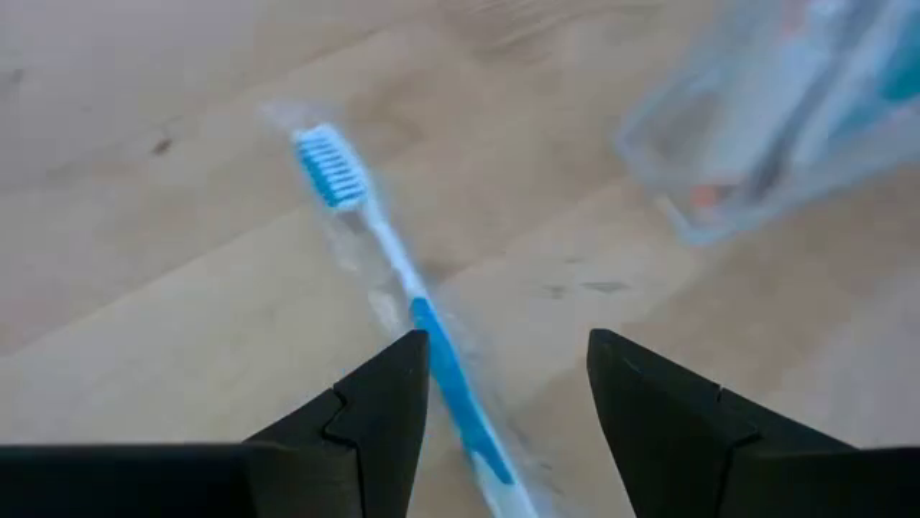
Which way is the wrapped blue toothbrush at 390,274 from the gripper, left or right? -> Left.
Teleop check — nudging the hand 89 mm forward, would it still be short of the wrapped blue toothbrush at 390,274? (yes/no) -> No.
